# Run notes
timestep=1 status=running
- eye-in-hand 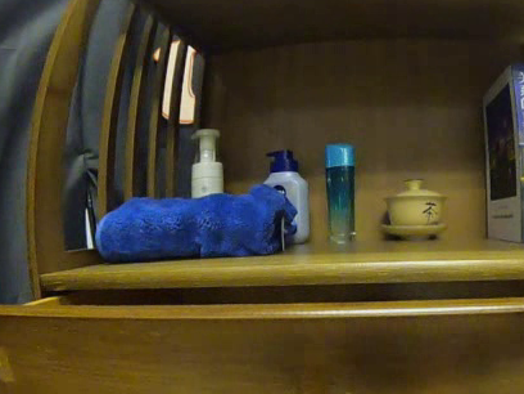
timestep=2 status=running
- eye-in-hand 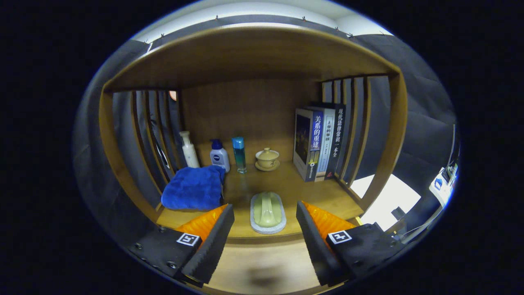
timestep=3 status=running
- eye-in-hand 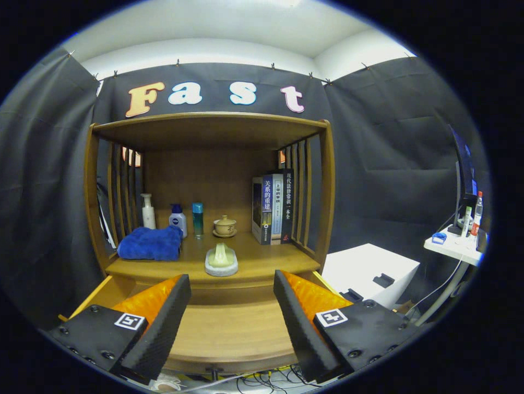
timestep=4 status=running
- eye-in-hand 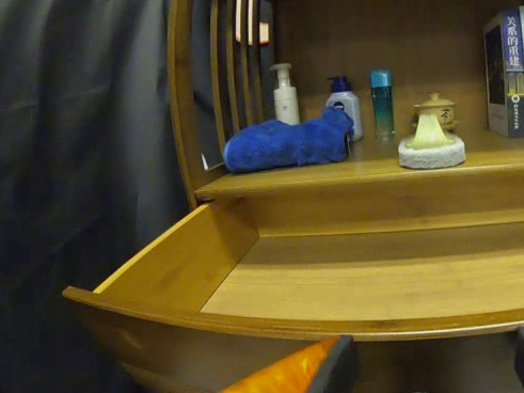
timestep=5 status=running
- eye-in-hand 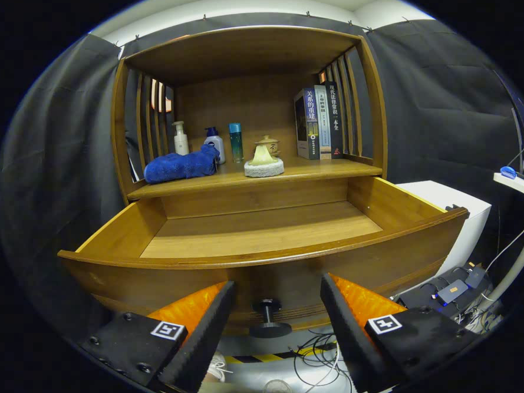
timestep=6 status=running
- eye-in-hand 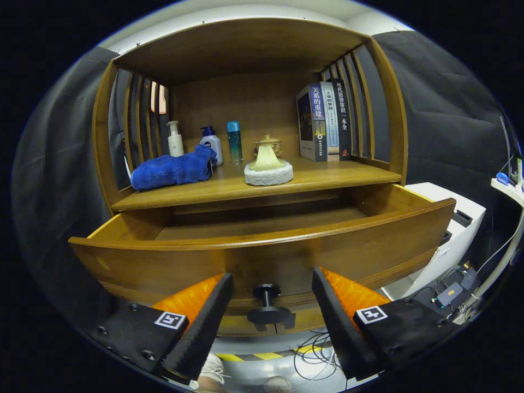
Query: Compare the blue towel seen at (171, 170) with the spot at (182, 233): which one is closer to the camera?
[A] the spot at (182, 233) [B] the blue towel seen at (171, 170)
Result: [B] the blue towel seen at (171, 170)
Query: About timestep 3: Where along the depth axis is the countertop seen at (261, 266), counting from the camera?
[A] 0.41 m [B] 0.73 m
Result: [A] 0.41 m
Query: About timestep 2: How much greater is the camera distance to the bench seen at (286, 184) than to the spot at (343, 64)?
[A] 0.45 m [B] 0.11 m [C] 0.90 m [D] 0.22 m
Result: [D] 0.22 m
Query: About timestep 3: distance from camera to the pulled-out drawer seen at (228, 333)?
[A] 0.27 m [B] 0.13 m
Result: [A] 0.27 m
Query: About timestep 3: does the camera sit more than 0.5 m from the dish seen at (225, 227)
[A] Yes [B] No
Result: [A] Yes
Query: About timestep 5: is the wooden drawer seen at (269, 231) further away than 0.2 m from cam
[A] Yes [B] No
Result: [A] Yes
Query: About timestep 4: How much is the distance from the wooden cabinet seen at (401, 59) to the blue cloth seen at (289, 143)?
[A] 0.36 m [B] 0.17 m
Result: [A] 0.36 m
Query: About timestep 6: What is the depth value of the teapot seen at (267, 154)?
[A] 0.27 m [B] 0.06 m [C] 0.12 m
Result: [A] 0.27 m
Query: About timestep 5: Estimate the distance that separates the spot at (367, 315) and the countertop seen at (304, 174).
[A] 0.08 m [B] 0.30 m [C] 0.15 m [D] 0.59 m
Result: [B] 0.30 m
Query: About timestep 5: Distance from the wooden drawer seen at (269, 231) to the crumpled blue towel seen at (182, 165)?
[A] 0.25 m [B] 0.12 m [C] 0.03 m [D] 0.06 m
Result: [A] 0.25 m
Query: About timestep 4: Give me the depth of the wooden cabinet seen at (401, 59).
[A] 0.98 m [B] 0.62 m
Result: [B] 0.62 m
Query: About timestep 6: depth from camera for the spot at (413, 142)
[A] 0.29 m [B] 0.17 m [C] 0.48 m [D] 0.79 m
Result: [D] 0.79 m
